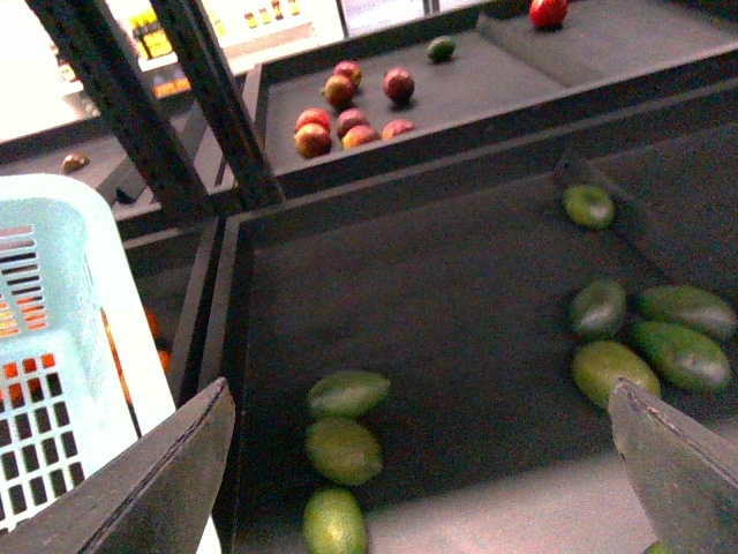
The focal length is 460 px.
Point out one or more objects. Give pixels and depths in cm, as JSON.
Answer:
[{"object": "basket", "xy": [45, 346], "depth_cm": 37.7}, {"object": "dark bin", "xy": [437, 300], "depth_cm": 63.6}]

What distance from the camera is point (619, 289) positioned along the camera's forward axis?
52.6 centimetres

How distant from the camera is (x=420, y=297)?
648 mm

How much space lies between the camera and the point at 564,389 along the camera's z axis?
0.49 meters

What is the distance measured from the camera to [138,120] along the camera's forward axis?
704mm

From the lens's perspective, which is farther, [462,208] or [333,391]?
[462,208]

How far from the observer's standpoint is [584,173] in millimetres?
727

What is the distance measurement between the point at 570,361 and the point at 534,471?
0.14 metres

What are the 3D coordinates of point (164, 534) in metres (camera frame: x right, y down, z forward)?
(-0.033, 0.041, 0.074)

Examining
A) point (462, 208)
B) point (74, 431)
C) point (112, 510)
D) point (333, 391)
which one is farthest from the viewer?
point (462, 208)

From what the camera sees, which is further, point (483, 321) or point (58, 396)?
point (483, 321)

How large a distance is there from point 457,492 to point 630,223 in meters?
0.45

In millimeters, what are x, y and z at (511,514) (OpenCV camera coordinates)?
(126, 206, 406)

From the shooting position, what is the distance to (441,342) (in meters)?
0.58

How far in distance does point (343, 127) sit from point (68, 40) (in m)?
0.56

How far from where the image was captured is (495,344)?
557mm

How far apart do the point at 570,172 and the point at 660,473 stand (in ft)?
2.50

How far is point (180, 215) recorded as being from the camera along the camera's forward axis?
0.83 m
